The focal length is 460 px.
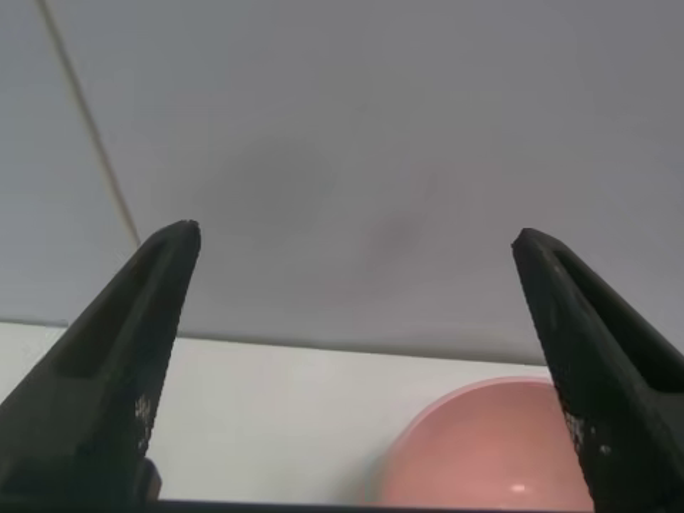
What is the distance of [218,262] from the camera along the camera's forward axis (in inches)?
10.59

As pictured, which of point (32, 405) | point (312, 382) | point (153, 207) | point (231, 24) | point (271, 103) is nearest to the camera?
point (32, 405)

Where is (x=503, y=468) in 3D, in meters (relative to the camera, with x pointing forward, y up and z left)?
(0.226, -0.102, -0.078)

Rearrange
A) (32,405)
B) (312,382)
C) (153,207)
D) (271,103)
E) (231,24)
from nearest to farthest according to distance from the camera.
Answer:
1. (32,405)
2. (231,24)
3. (271,103)
4. (153,207)
5. (312,382)

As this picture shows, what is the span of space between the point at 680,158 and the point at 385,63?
5.36 inches

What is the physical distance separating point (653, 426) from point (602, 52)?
0.155 meters

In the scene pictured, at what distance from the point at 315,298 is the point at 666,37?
0.668 ft

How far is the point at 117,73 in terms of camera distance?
193 millimetres

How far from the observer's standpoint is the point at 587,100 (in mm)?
192

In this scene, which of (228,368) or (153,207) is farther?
(228,368)

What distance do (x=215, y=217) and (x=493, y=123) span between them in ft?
0.473

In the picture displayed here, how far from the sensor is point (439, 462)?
21.4cm

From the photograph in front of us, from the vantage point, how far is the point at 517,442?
0.225 meters

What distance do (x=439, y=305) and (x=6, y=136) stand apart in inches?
9.80

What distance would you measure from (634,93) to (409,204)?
10.1 centimetres

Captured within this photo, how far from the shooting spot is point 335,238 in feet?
0.823

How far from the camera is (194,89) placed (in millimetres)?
196

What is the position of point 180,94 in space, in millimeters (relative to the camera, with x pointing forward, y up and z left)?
(198, 71, 71)

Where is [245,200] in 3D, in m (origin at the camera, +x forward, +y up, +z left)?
(0.237, 0.029, 0.050)

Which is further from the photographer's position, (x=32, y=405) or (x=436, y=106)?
(x=436, y=106)

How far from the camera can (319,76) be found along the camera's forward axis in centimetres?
19.0

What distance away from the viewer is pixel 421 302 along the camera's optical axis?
281 millimetres

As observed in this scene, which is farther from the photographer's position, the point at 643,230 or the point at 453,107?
the point at 643,230
